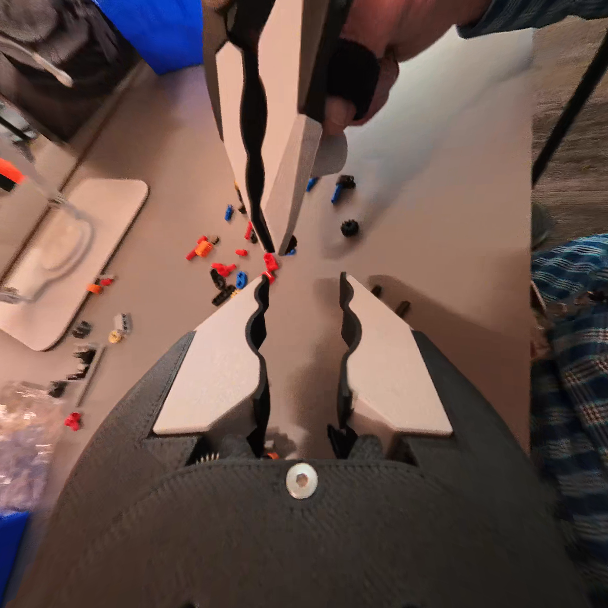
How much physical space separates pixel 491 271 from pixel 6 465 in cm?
41.1

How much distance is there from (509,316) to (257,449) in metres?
0.169

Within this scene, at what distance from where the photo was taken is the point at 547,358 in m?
0.159

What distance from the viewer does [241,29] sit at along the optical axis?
122 mm

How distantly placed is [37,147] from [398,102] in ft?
14.276

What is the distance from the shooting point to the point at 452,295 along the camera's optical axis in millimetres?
158

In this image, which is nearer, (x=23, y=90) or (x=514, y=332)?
(x=514, y=332)

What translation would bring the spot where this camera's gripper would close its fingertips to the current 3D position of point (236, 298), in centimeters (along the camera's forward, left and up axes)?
(-4.0, 3.0, -1.3)

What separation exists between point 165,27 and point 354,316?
52.0 cm

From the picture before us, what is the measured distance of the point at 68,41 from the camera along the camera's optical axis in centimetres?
41.7

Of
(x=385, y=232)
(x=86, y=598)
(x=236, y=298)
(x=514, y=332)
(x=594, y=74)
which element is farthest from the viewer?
(x=594, y=74)

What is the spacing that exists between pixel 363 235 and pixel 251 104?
10.9cm

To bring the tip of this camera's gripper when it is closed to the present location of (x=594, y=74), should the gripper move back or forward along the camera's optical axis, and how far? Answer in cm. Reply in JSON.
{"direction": "forward", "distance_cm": 33.1}

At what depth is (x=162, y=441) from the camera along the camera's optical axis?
0.195 feet

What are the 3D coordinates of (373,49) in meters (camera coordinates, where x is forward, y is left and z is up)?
(0.117, -0.032, 0.117)

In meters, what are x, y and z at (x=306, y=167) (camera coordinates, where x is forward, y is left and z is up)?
(0.120, -0.001, 0.064)

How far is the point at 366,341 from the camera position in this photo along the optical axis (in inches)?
3.45

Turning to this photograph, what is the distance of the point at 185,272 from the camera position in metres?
0.244

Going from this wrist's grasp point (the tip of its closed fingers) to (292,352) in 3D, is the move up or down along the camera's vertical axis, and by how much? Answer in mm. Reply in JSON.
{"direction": "down", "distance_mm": 49}

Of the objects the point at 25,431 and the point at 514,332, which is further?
the point at 25,431

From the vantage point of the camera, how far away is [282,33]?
10.1 cm

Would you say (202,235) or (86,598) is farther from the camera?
(202,235)

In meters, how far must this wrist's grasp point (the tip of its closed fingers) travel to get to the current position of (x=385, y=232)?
0.081

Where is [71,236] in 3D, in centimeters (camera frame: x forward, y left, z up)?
(31.5, 28.8, 8.4)

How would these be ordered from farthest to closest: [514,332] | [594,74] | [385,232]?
[594,74] > [385,232] > [514,332]

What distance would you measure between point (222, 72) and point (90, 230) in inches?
11.42

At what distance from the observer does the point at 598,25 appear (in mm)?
1066
